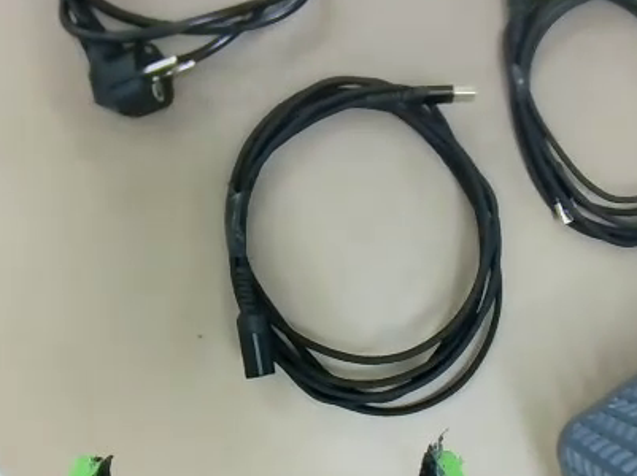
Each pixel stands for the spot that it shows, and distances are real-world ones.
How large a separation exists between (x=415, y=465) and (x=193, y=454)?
127 mm

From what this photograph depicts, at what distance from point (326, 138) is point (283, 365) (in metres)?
0.123

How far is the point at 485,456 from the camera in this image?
31.3 centimetres

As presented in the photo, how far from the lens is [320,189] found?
308mm

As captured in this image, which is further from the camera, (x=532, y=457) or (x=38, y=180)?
(x=532, y=457)

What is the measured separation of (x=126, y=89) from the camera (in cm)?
27.2

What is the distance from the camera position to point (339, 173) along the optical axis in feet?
1.016

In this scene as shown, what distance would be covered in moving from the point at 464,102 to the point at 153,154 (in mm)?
176

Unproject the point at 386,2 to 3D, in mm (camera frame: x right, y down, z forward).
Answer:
(41, -138, 316)

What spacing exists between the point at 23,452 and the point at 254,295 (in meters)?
0.169

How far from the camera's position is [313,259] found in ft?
1.007

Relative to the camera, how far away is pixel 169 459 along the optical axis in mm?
296

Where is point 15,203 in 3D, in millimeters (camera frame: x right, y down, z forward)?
(-169, -23, 292)

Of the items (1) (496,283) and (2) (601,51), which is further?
(2) (601,51)

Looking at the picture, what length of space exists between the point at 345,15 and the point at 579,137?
156 mm

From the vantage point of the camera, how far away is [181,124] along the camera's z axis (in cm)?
30.3

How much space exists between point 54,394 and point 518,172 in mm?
293

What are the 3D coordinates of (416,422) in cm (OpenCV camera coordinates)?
(5.7, 10.3, 31.0)

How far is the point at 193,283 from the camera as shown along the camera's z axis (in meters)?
0.300

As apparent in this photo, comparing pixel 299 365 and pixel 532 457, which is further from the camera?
pixel 532 457

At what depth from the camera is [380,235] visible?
0.311m
